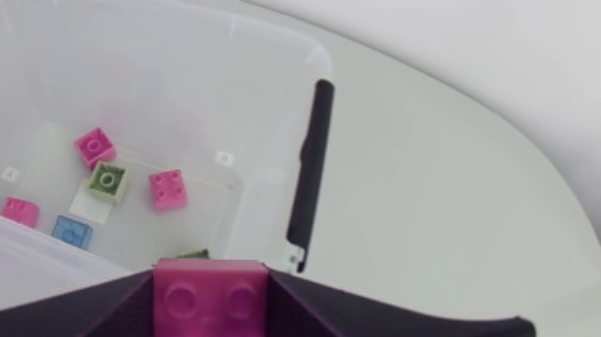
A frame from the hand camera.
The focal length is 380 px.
- Can you tell how far the magenta brick near 209,324 is from the camera?
- 3.6 inches
- So how far away from us is the pink brick near 96,147 in this picture?
- 13.1 inches
- I'd like to know which is nearer the camera: point 152,45 or the pale green brick near 107,178.
- point 152,45
- The blue brick near 73,232 vs point 417,69, which is nearer the lens?
- the blue brick near 73,232
